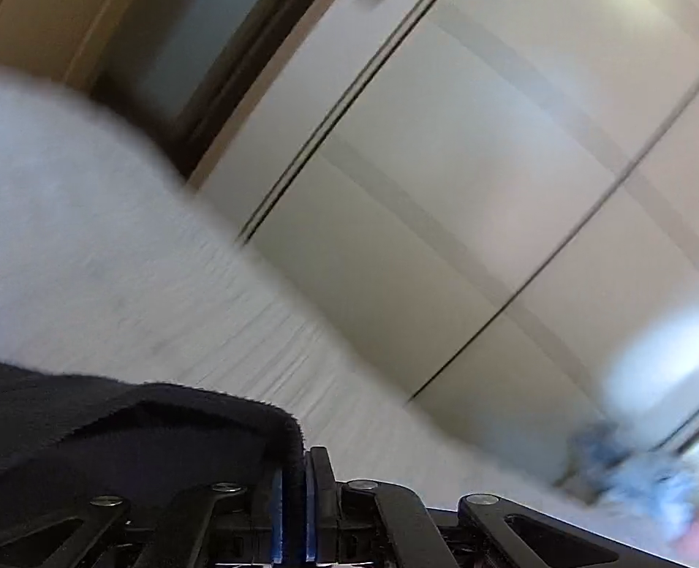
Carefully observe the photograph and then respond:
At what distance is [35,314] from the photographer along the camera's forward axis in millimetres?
562

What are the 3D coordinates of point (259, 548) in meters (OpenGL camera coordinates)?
(-0.015, -0.046, -0.087)

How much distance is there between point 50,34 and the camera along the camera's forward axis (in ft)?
5.81

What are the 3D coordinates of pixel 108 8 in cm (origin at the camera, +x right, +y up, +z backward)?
(-97.0, 119.7, -196.2)

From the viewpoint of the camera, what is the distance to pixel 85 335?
596mm

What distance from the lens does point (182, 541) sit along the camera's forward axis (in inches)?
2.78

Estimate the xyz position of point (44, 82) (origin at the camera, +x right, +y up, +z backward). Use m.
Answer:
(-1.225, 0.873, -1.925)

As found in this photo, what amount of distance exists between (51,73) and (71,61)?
0.11 meters

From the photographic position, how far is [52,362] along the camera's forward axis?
1.759 feet

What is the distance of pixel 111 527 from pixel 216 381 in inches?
25.80

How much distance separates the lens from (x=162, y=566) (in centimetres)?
6.3

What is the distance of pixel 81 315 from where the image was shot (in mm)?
613

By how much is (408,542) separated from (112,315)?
65.4 cm

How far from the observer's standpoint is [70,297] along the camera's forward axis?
0.62 meters

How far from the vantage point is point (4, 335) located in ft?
1.69
